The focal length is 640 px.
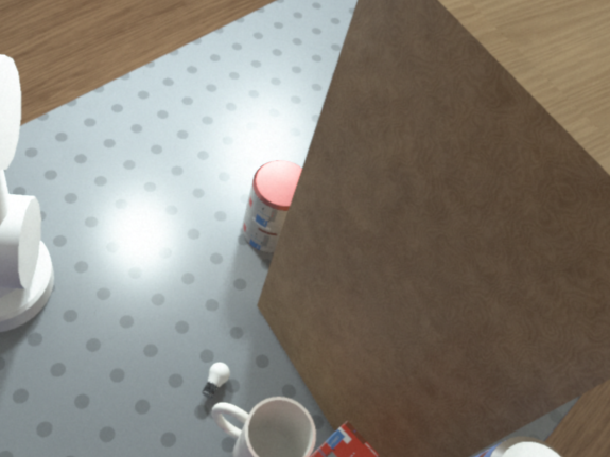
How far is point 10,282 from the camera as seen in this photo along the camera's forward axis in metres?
0.639

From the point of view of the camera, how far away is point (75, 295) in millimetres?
758

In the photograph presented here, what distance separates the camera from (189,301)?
0.784m

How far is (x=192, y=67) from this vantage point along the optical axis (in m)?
0.991

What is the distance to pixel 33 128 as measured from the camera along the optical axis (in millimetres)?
871

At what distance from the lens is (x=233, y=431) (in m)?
0.685

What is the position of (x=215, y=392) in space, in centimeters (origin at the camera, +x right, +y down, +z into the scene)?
(-10.2, 18.7, 73.2)

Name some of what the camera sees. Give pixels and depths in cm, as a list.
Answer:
- bulb [215, 379]: 72.0 cm
- mug [269, 438]: 71.4 cm

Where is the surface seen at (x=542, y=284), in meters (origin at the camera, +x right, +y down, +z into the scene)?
(0.135, 0.032, 0.376)

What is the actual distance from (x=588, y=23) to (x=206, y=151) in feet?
2.017

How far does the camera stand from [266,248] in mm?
829

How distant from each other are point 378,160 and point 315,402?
382mm

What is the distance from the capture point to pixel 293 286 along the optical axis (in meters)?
0.680
